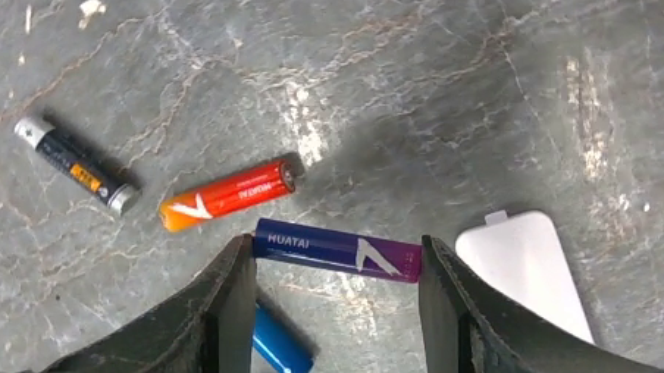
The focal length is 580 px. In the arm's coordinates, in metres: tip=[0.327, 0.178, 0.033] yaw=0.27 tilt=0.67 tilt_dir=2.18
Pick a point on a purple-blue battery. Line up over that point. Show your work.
Purple-blue battery: at (322, 250)
Going straight down, the gripper lands at: (338, 253)
Error right in the image ~ -0.003 m
Error up in the image ~ 0.003 m
Image right, in the arm's axes = (cos(yaw), sin(yaw)) = (cos(0.27), sin(0.27)) = (0.964, 0.267)
Image up, in the arm's axes = (-sin(yaw), cos(yaw)) = (-0.267, 0.964)
Move = error right * image right + error up * image up = -0.003 * (0.964, 0.267) + 0.003 * (-0.267, 0.964) = (-0.004, 0.002) m
Target = tip + move = (0.327, 0.178) + (-0.004, 0.002) = (0.323, 0.180) m
Distance to move = sqrt((-0.004)**2 + 0.002**2) = 0.004 m
Lined up to begin with (within 0.02 m)? 0.004 < 0.02, so yes
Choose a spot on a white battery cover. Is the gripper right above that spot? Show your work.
White battery cover: at (526, 275)
Going straight down, the gripper lands at: (338, 253)
Error right in the image ~ 0.048 m
Error up in the image ~ -0.009 m
Image right, in the arm's axes = (cos(yaw), sin(yaw)) = (cos(0.27), sin(0.27)) = (0.964, 0.267)
Image up, in the arm's axes = (-sin(yaw), cos(yaw)) = (-0.267, 0.964)
Move = error right * image right + error up * image up = 0.048 * (0.964, 0.267) + (-0.009) * (-0.267, 0.964) = (0.049, 0.004) m
Target = tip + move = (0.327, 0.178) + (0.049, 0.004) = (0.376, 0.182) m
Distance to move = sqrt(0.049**2 + 0.004**2) = 0.049 m
Lined up (within 0.02 m)? 0.049 >= 0.02, so no
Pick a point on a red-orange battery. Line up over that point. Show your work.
Red-orange battery: at (229, 191)
Going straight down, the gripper lands at: (338, 253)
Error right in the image ~ -0.035 m
Error up in the image ~ 0.012 m
Image right, in the arm's axes = (cos(yaw), sin(yaw)) = (cos(0.27), sin(0.27)) = (0.964, 0.267)
Image up, in the arm's axes = (-sin(yaw), cos(yaw)) = (-0.267, 0.964)
Move = error right * image right + error up * image up = -0.035 * (0.964, 0.267) + 0.012 * (-0.267, 0.964) = (-0.037, 0.002) m
Target = tip + move = (0.327, 0.178) + (-0.037, 0.002) = (0.290, 0.180) m
Distance to move = sqrt((-0.037)**2 + 0.002**2) = 0.037 m
Lined up to begin with (within 0.02 m)? 0.037 >= 0.02, so no
